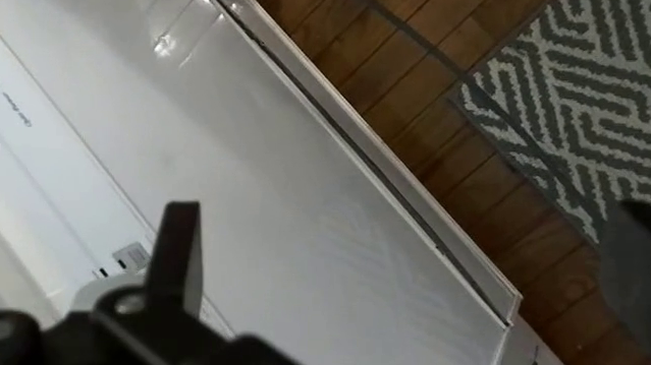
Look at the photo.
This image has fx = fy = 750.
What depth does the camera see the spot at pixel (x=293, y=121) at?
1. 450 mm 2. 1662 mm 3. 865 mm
3

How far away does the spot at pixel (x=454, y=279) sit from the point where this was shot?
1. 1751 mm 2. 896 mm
2

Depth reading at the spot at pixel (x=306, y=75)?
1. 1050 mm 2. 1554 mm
1

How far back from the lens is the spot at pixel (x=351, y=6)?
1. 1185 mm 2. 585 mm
1

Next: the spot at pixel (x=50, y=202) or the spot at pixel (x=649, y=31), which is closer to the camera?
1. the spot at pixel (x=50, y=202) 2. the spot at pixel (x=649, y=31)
1

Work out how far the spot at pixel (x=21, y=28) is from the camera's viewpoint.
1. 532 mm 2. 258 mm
1

